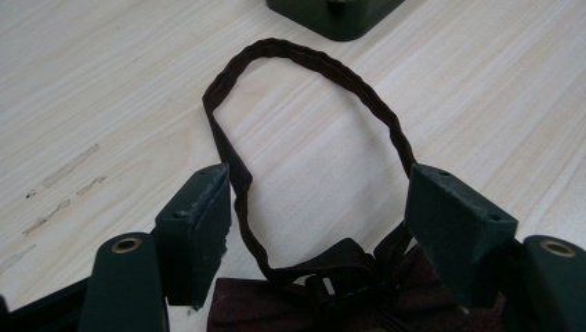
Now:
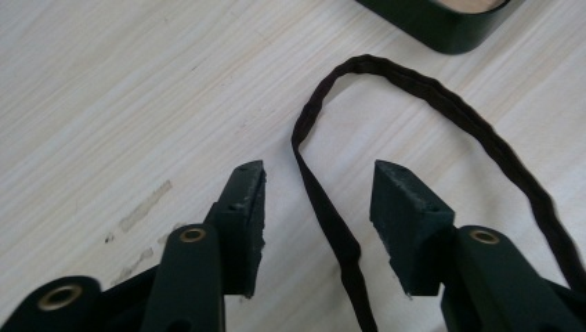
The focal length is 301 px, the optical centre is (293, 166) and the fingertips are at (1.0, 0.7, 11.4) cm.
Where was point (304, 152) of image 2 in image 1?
[217, 115]
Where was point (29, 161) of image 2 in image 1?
out of view
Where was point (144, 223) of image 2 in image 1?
[67, 179]
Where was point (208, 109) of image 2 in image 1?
[141, 89]
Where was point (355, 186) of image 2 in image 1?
[257, 137]
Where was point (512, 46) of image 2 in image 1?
[389, 35]
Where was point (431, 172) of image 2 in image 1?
[321, 123]
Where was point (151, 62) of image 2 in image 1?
[99, 58]
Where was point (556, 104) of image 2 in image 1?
[420, 71]
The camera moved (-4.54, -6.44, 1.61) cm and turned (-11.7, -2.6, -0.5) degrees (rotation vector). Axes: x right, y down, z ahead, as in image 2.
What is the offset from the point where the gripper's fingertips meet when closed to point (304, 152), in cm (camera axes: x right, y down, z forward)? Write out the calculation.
Same point in image 1: (217, 115)
Lens distortion: small
Without the rotation = (217, 115) rotated by (11.7, 2.6, 0.5) degrees = (228, 49)
Shift in y = 49 - 152 = -103 px
Pixels from centre = 49 - 166 = -117 px
Depth = (focal length * move down - pixels from centre * move ahead) / shift = (301 * (-6.44) - (-117) * 1.61) / (-103) = (-1938.44 - (-188.37)) / (-103) = -1750.07 / (-103) = 17.0 cm
Right of the camera = (x - centre x) * depth / focal length = (304 - 293) * 17.0 / 301 = 0.6 cm
Down from the camera = (y - centre y) * depth / focal length = (152 - 166) * 17.0 / 301 = -0.8 cm
Offset = (right, down, depth) - fingertips = (0.6, -0.8, 17.0) - (1.0, 0.7, 11.4) = (-0.4, -1.5, 5.6) cm
Between the fingers? no
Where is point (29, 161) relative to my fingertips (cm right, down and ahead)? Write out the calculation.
Same point in image 1: out of view, so can't triangulate
Depth ~ 20.1 cm
Right of the camera ~ -17.8 cm
Down from the camera ~ -0.3 cm
Offset = (right, down, depth) - fingertips = (-17.8, -0.3, 20.1) - (1.0, 0.7, 11.4) = (-18.8, -1.0, 8.7) cm
Between the fingers? no
